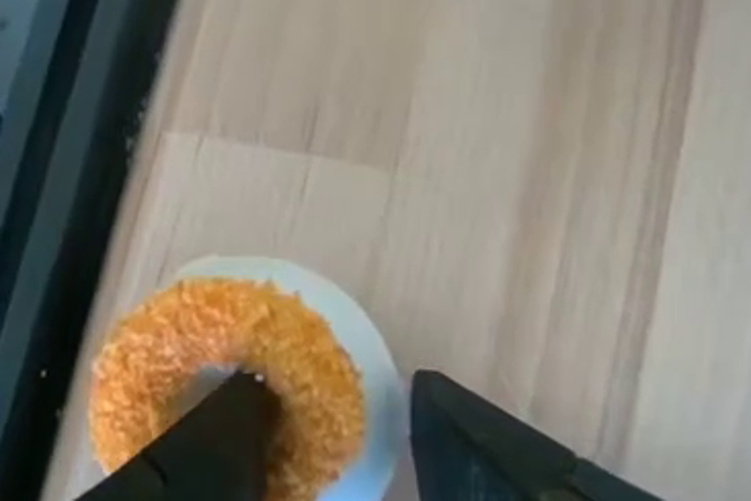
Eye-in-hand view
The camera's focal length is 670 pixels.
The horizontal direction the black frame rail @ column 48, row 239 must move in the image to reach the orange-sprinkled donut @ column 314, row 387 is right.
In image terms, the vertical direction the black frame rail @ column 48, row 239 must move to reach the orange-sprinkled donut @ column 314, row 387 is down.
